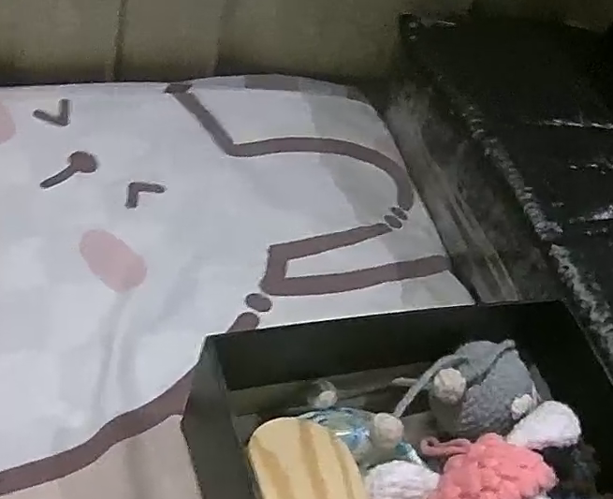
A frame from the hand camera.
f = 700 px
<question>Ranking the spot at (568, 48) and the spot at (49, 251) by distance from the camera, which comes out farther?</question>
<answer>The spot at (568, 48)</answer>
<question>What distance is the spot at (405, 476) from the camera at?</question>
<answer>Approximately 27.9 centimetres</answer>
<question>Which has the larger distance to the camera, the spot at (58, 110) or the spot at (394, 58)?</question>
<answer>The spot at (394, 58)</answer>
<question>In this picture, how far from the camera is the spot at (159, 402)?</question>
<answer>Approximately 30.8 centimetres</answer>
